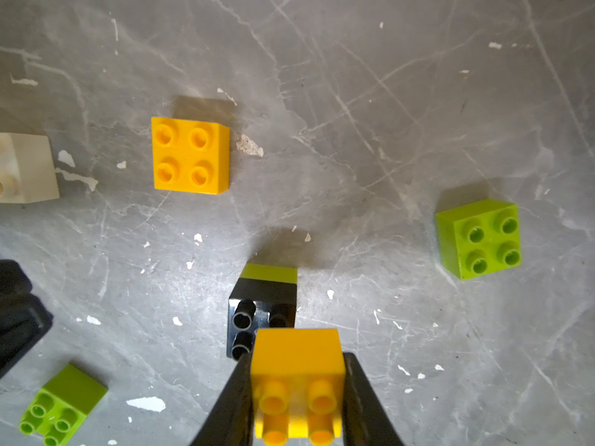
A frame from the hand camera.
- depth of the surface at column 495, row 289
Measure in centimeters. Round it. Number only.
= 16
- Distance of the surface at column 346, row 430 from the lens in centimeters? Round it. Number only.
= 8
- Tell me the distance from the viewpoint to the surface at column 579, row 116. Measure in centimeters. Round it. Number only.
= 14
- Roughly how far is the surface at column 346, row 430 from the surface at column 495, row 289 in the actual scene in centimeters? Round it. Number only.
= 13
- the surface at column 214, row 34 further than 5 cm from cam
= yes
